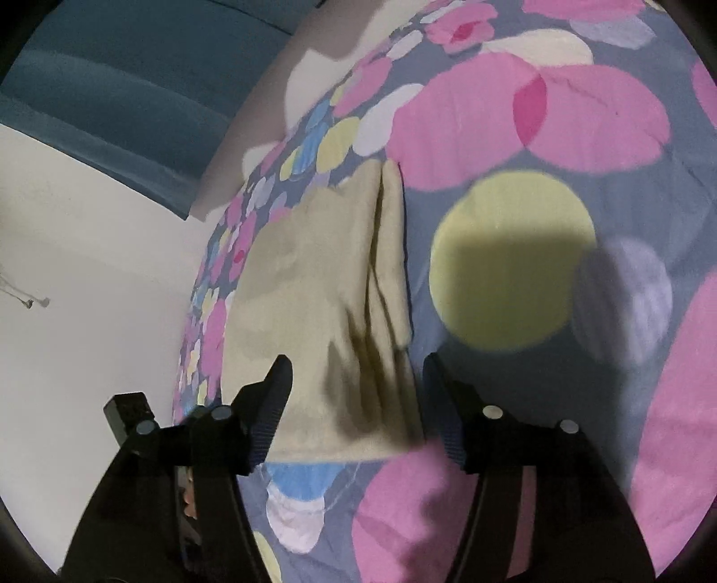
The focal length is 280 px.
**Question:** The large yellow circle at (511, 264) is less than 22 cm from camera, true? (yes/no)
**Answer:** Yes

**Question:** The surface at (486, 355) is less than 5 cm from camera, true? (yes/no)
**Answer:** No

**Question:** The surface at (267, 182) is less than 30 cm from camera, true? (yes/no)
**Answer:** No

